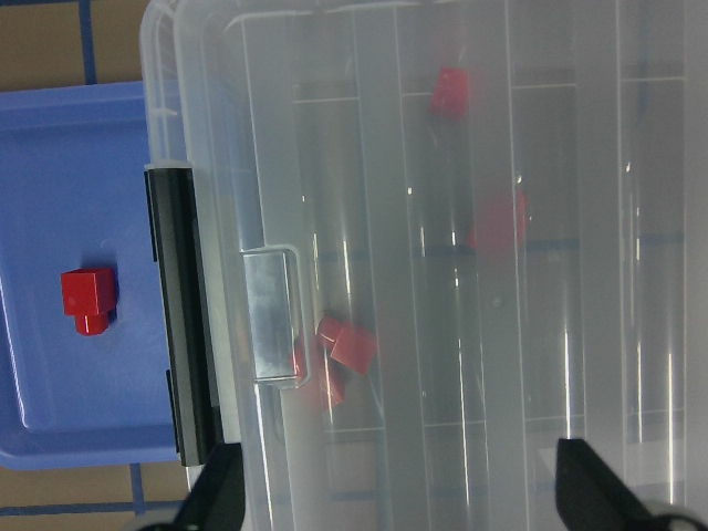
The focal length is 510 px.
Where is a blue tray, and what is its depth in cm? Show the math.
Location: (84, 401)
Edge pixels: (60, 89), (88, 465)
Span in pixels = √((88 − 60)² + (465 − 89)²) = 377 px
True span ≈ 33.3 cm
Depth = focal length × true span ÷ span in pixels = 510 × 33.3 ÷ 377 = 45.0 cm
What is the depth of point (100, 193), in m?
0.459
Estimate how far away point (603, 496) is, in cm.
11.7
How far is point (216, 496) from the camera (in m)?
0.118
